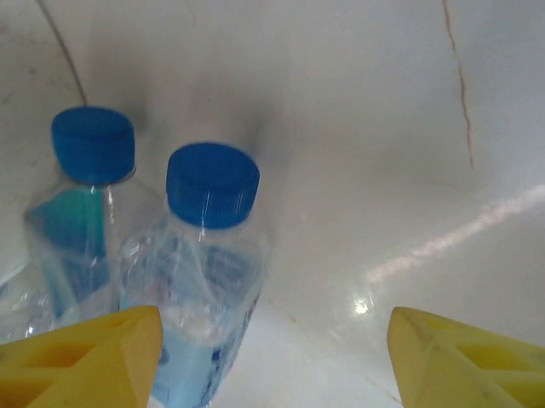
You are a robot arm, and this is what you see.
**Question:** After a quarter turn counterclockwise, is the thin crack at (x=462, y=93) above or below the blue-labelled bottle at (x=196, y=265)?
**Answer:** above

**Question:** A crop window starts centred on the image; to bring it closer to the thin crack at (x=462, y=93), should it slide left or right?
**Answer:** right

